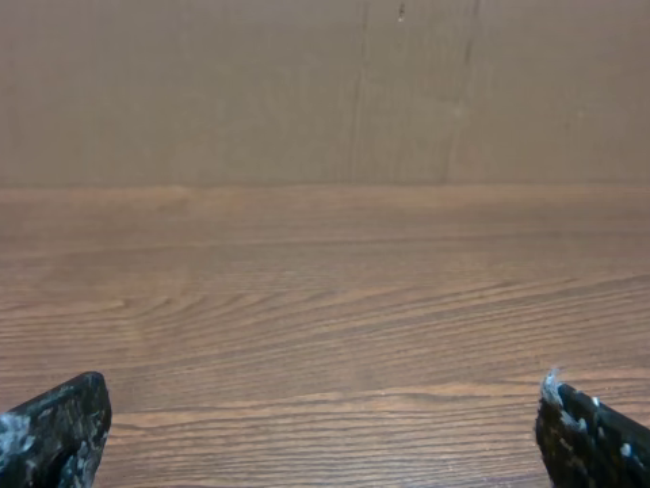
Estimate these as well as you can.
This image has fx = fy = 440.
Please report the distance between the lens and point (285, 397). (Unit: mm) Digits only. 301
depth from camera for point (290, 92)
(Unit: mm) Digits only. 570
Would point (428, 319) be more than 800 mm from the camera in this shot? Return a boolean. false
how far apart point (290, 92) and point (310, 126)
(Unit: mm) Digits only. 52
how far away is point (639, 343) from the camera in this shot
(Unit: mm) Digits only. 367
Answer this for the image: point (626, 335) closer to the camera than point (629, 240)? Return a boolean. true
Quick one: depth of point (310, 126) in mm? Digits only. 594
